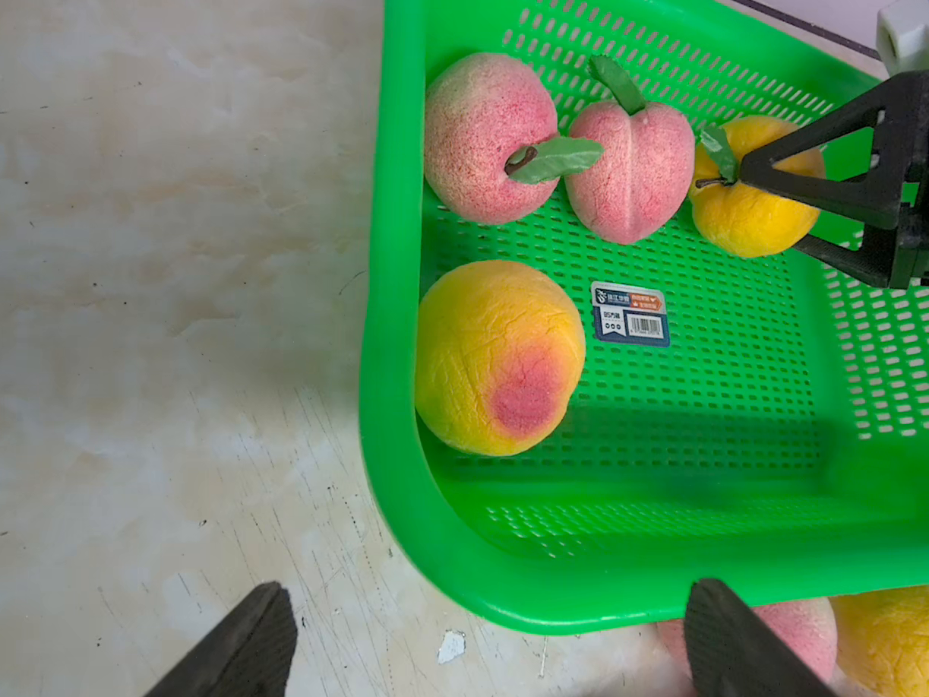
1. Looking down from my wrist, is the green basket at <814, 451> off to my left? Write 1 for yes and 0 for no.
0
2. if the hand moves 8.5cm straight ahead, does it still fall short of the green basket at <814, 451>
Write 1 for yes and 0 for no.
1
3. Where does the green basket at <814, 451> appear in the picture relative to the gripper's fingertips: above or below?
above
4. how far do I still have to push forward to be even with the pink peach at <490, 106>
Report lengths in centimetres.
17.0
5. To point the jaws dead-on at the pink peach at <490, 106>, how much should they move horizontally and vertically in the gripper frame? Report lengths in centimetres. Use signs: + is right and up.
(0.4, 6.8)
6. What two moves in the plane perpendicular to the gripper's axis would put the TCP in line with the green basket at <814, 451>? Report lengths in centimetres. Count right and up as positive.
(22.2, -13.5)
